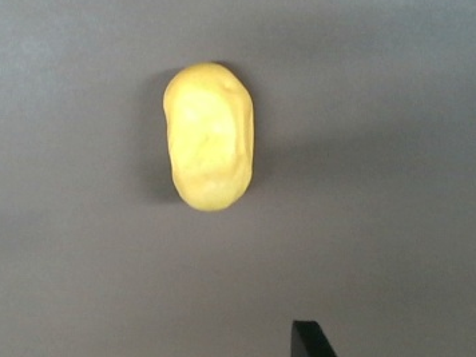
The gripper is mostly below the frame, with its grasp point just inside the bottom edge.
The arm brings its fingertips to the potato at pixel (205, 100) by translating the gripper 2.9 cm right, 8.4 cm up and 14.2 cm forward.
